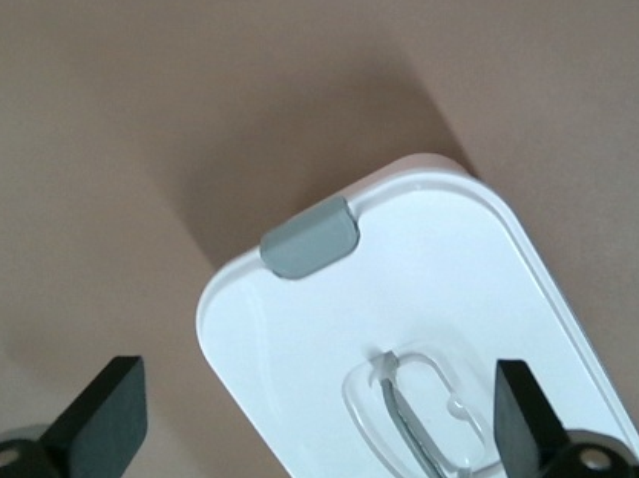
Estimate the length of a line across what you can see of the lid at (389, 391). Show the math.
True size ≈ 23.7 cm
Edges: (276, 455), (561, 296)
Apparent size = √((561 - 276)² + (455 - 296)²) = 326 px
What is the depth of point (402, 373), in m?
0.403
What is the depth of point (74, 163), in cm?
54.7
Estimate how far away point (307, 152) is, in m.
0.523
